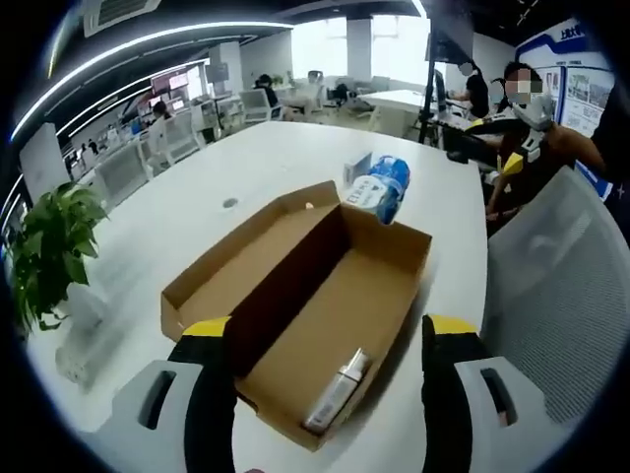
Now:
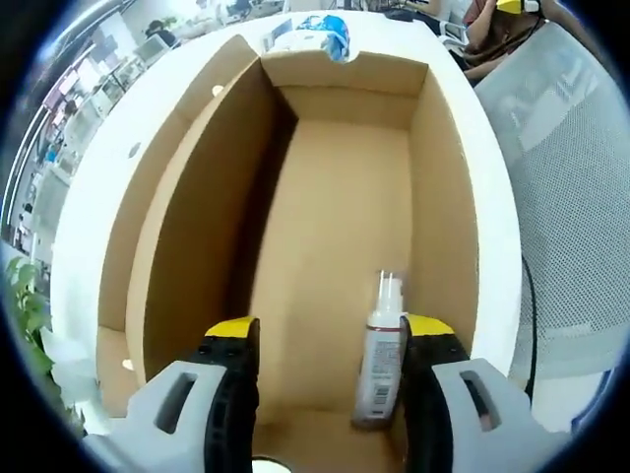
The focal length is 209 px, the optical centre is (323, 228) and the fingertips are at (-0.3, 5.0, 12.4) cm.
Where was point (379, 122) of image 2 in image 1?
[397, 265]
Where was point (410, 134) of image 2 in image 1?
[413, 278]
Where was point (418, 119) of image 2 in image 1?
[418, 271]
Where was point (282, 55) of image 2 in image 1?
[352, 208]
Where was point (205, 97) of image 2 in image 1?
[300, 204]
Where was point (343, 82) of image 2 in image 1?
[381, 235]
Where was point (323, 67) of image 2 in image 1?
[372, 223]
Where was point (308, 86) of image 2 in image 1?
[363, 229]
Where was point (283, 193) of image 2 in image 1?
[324, 292]
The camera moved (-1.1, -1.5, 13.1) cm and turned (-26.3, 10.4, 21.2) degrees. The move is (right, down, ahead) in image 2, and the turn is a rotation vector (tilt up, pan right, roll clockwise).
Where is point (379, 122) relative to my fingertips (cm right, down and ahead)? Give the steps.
In image 1: (397, 265)
Lens distortion: large, but it has little effect on this depth
With the camera's turn undone = (397, 265) rotated by (26.3, -10.4, -21.2) degrees = (350, 147)
Disparity in x = 350 - 379 = -29 px
Pixels from centre = 350 - 323 = 27 px
Depth = (focal length · move right - pixels from centre · move ahead) / disparity = (209 · (-1.1) - 27 · 13.1) / (-29) = (-229.9 - 353.7) / (-29) = -583.6 / (-29) = 20.1 cm
Right of the camera ≈ 6.0 cm
Down from the camera ≈ -11.5 cm
From the fingertips = (right, down, depth) - fingertips = (6.0, -11.5, 20.1) - (-0.3, 5.0, 12.4) = (6.3, -16.5, 7.7) cm
Between the fingers? no
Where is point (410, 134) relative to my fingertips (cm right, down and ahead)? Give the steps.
In image 1: (413, 278)
Lens distortion: large, but it has little effect on this depth
With the camera's turn undone = (413, 278) rotated by (26.3, -10.4, -21.2) degrees = (367, 154)
Disparity in x = 367 - 410 = -43 px
Pixels from centre = 367 - 323 = 44 px
Depth = (focal length · move right - pixels from centre · move ahead) / disparity = (209 · (-1.1) - 44 · 13.1) / (-43) = (-229.9 - 576.4) / (-43) = -806.3 / (-43) = 18.8 cm
Right of the camera ≈ 9.0 cm
Down from the camera ≈ -9.8 cm
From the fingertips = (right, down, depth) - fingertips = (9.0, -9.8, 18.8) - (-0.3, 5.0, 12.4) = (9.3, -14.8, 6.4) cm
Between the fingers? no
